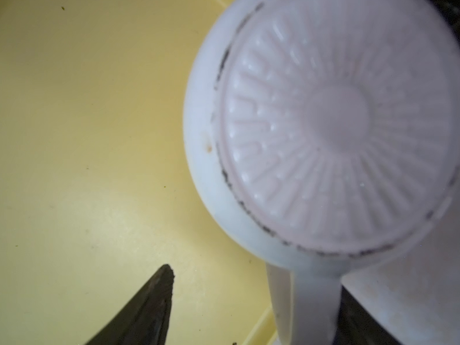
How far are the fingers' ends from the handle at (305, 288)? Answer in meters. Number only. 0.044
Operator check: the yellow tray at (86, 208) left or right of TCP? left
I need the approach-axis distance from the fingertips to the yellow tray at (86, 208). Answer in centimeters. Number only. 4.5
